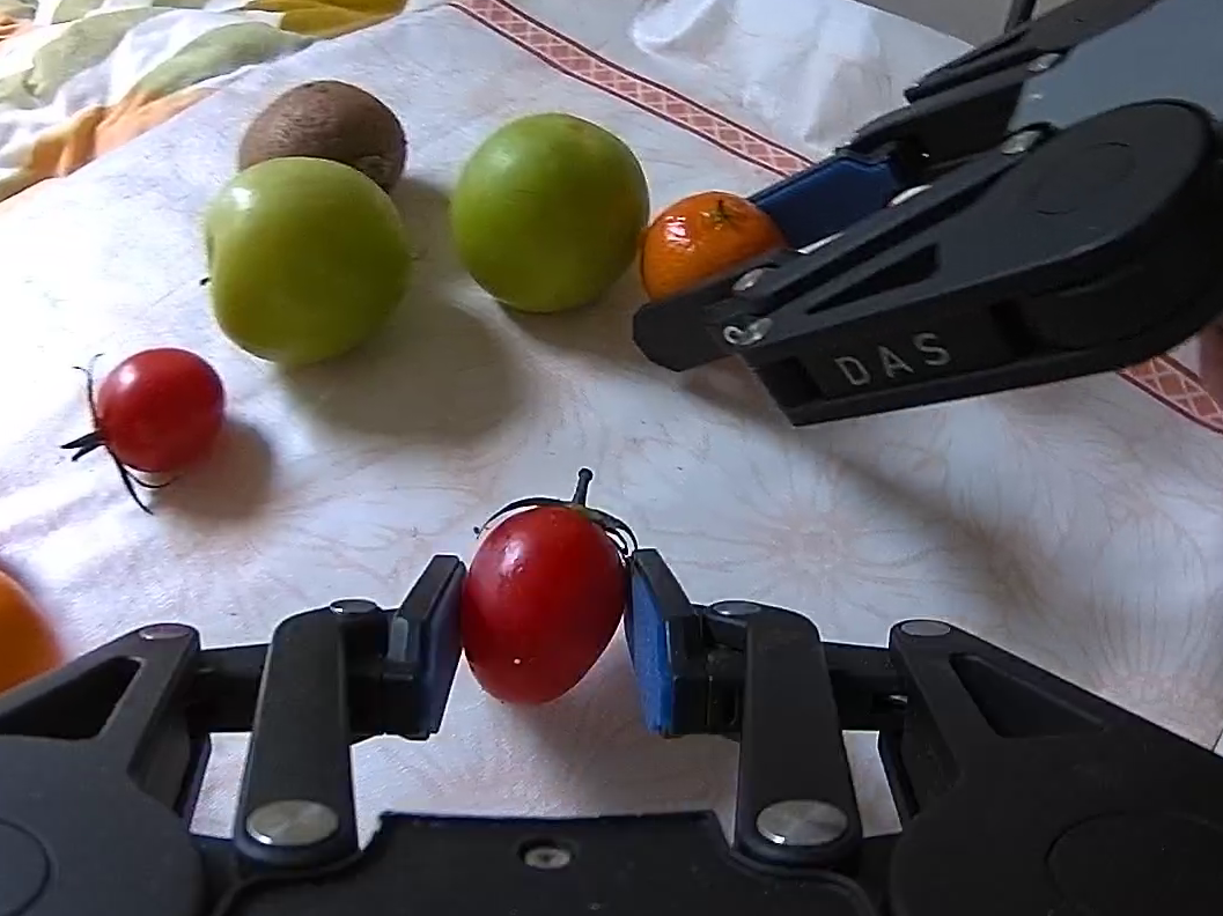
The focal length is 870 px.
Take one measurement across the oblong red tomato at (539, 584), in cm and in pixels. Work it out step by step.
Physical size ≈ 3.0 cm
Endpoints: (492, 516), (594, 664)
Apparent size = √((594 - 492)² + (664 - 516)²) = 180 px
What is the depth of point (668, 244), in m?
0.211
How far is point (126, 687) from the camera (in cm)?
8.7
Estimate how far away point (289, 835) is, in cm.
6.0
